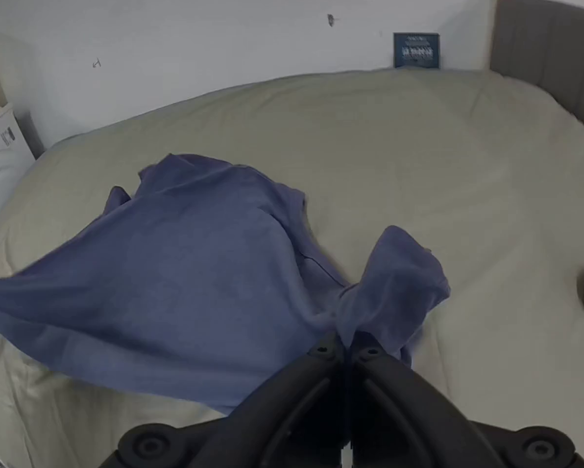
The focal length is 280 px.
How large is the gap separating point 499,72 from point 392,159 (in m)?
0.69

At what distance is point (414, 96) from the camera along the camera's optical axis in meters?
0.56

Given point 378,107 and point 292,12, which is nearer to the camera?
point 378,107

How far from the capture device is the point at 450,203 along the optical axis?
1.031 ft

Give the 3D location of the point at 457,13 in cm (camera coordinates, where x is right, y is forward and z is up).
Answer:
(54.8, 65.5, 79.2)

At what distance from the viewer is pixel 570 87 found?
0.35 meters

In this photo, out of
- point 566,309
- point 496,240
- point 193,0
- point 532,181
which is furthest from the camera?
point 193,0

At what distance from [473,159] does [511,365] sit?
0.31m

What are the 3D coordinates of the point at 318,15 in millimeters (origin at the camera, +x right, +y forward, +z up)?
(53, 748, 730)

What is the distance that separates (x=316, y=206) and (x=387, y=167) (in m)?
0.13

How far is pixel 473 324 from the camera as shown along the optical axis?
21.6 centimetres

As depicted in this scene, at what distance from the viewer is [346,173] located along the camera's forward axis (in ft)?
1.31

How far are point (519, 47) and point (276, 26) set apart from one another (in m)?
0.80

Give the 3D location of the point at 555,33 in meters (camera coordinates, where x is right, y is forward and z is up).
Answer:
(0.620, 0.336, 0.500)

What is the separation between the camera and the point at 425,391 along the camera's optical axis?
63 mm

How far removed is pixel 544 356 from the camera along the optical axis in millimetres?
168

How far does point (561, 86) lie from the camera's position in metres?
0.38

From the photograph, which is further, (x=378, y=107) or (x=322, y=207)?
(x=378, y=107)

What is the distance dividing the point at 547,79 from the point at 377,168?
1.935 ft

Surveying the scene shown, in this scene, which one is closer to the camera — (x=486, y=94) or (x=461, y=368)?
(x=461, y=368)

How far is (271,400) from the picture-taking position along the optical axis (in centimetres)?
6.8

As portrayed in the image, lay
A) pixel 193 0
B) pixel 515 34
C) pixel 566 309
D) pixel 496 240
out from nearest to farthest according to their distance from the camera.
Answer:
1. pixel 566 309
2. pixel 496 240
3. pixel 515 34
4. pixel 193 0

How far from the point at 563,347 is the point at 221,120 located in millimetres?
769
